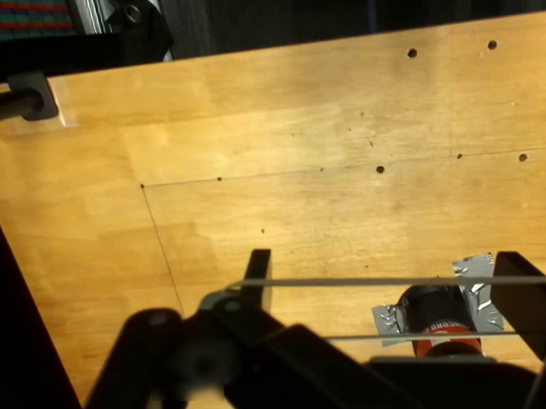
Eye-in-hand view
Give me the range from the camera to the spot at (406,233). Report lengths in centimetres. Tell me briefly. The depth is 51.8 cm.
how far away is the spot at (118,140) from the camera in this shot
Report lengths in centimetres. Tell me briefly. Somewhere near 55.0 cm.
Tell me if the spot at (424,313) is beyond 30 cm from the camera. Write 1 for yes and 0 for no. 1
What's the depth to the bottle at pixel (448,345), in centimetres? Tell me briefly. Somewhere near 43.8 cm.
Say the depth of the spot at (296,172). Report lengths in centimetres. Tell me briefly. The spot at (296,172) sits about 51.8 cm away.
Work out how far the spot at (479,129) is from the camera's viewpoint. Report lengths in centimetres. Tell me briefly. I'd say 45.7 cm.
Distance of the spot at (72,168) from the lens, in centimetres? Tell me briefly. Around 58.0 cm.
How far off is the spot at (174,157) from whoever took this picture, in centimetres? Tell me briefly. 54.4 cm.
